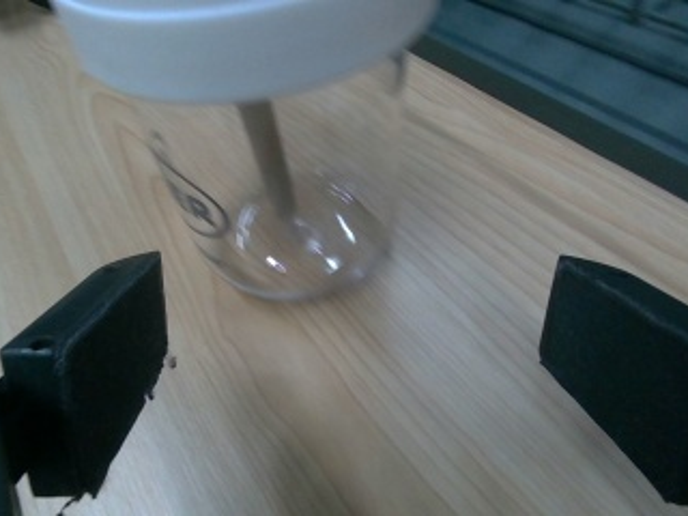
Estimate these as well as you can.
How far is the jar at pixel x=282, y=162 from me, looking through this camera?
about 10.9 cm
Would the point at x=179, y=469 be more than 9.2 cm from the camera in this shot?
yes
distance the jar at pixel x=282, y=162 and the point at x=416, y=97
about 13.6 cm
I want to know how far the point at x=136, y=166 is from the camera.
about 20.6 cm
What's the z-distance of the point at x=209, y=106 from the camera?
about 9.4 cm
